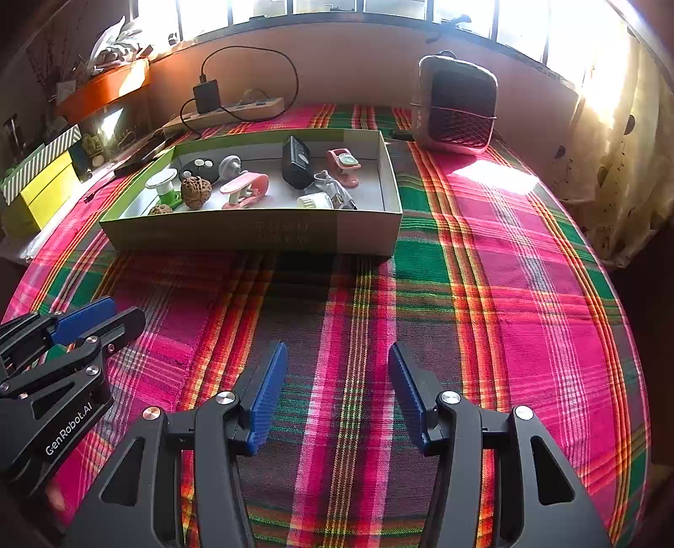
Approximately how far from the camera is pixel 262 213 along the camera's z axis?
14.4 centimetres

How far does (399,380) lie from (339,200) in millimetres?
138

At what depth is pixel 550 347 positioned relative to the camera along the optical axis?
0.12 m

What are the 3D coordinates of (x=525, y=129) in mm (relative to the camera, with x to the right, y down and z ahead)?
(440, -355, 399)

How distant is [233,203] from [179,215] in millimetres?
52

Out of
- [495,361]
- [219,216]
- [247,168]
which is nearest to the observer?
[495,361]

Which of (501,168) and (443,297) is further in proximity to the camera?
(501,168)

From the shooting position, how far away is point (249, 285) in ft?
0.50

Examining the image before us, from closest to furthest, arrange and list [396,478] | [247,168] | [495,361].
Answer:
[396,478]
[495,361]
[247,168]

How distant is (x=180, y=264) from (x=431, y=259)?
0.582 feet

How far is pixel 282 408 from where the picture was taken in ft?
0.36

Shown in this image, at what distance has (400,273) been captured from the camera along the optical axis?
0.523 ft

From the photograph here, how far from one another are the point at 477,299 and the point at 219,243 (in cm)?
17.6

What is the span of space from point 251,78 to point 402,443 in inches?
25.33

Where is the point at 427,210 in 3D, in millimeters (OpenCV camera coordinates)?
(78, -61, 204)

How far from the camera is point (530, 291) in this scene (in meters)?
0.15

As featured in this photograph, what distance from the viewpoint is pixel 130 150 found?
393mm

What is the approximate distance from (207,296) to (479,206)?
0.794 feet

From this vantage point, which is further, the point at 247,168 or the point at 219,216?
the point at 247,168

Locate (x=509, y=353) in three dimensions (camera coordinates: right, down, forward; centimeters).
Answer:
(10.2, 4.1, 12.3)

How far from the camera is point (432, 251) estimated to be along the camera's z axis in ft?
0.57

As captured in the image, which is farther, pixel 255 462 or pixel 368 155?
pixel 368 155

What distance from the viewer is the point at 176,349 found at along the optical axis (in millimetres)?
125
